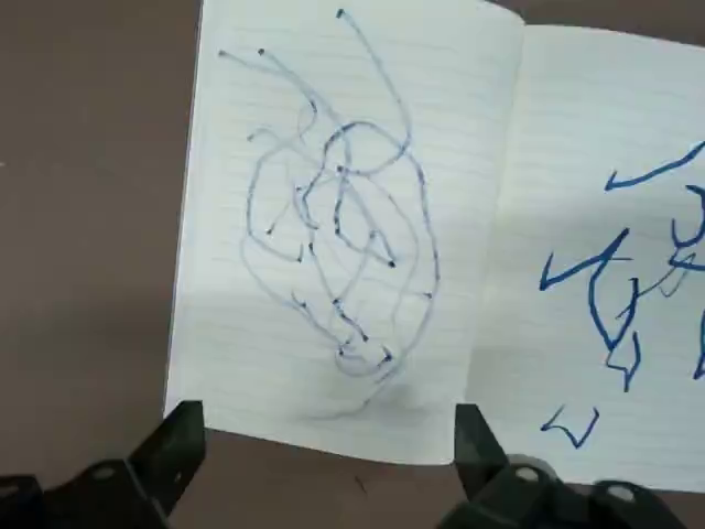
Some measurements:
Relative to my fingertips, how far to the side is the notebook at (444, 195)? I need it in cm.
Right: 4.7 cm.
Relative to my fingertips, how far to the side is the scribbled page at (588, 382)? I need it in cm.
Right: 11.6 cm.
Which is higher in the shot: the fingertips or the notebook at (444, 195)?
The notebook at (444, 195).
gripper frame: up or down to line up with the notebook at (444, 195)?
Up.
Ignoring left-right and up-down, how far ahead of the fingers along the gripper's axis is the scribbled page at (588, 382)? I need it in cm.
4.3 cm.
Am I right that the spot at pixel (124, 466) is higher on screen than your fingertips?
No.
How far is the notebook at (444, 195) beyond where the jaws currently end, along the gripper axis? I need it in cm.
4.3 cm.
